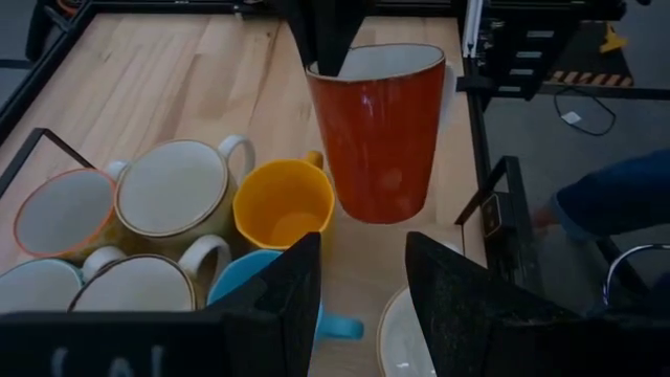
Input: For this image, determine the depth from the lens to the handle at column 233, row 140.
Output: 31.9 cm
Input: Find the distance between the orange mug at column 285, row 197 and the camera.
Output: 35.2 cm
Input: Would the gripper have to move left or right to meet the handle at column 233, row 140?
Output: left
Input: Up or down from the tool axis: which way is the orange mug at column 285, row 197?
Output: down
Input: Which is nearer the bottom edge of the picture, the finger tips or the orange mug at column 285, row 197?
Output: the finger tips
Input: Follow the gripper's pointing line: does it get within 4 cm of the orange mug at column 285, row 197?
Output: no
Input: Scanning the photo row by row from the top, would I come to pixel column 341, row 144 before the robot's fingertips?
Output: yes
